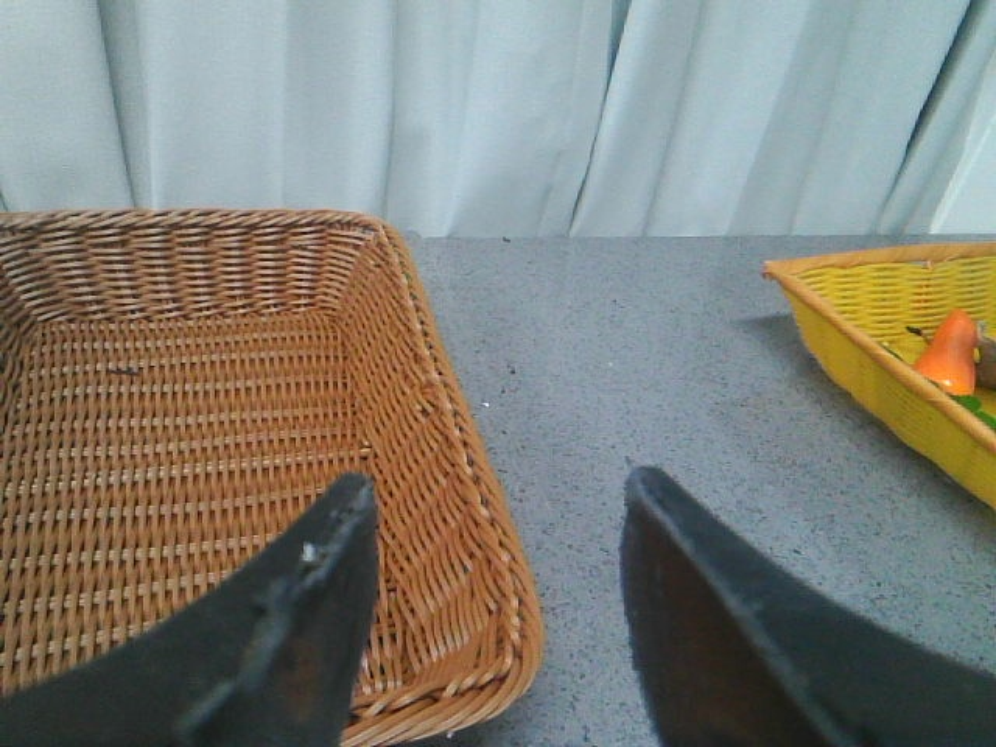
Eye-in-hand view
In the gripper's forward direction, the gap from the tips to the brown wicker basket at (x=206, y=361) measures 0.306 m.
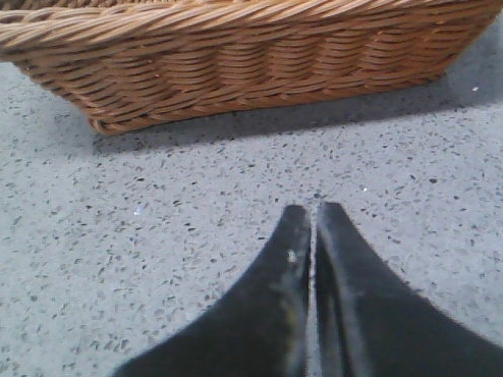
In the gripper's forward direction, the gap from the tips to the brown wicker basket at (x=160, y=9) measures 0.084 m.
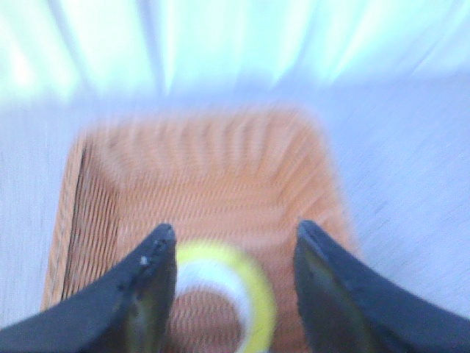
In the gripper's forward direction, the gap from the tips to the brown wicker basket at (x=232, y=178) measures 0.266 m.
